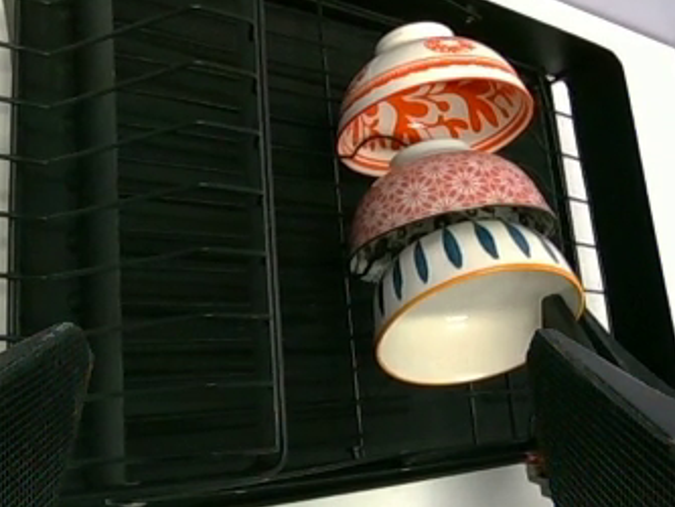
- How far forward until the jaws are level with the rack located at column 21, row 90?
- 21.3 centimetres.
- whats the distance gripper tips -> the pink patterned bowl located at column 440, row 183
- 26.0 centimetres.
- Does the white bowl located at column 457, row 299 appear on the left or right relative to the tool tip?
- Right.
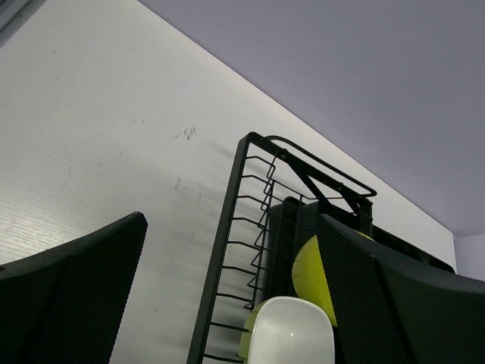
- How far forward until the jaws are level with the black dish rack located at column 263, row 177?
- 25.8 centimetres.
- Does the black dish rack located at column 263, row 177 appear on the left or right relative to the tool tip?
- Right.
